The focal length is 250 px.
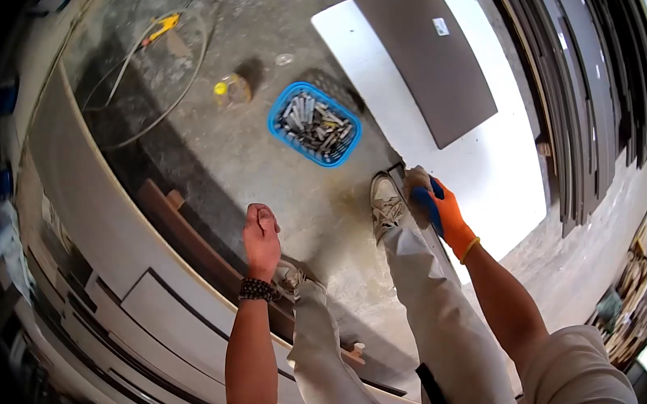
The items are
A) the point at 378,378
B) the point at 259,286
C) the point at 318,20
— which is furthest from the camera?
the point at 378,378

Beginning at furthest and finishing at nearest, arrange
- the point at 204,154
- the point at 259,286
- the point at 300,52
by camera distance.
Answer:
the point at 204,154 → the point at 300,52 → the point at 259,286

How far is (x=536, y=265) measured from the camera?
1155mm

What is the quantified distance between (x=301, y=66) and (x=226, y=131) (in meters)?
0.32

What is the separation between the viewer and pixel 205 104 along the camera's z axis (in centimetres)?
71.6

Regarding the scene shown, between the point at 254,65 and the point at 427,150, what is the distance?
2.060 ft

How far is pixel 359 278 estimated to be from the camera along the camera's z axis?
100.6 centimetres

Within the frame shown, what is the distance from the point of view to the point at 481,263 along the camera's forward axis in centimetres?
37.1

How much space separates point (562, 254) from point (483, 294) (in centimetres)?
168.2

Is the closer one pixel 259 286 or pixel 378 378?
pixel 259 286

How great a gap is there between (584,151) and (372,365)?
1.55 metres

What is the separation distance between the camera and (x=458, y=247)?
1.408 feet

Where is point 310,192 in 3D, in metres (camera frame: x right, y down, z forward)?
(-0.043, -0.034, 0.857)

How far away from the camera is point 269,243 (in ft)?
1.39

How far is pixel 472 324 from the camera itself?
40.0cm

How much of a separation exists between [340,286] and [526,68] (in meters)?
1.25

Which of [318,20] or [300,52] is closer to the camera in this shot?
[318,20]

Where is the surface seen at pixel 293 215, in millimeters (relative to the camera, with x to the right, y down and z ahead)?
(-107, 47, 887)

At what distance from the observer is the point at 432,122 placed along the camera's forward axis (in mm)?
691

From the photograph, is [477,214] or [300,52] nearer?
[300,52]

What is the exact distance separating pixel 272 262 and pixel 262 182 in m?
0.45

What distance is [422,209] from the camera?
1.603 ft

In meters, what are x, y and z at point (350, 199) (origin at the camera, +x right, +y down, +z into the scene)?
(0.095, -0.010, 0.889)
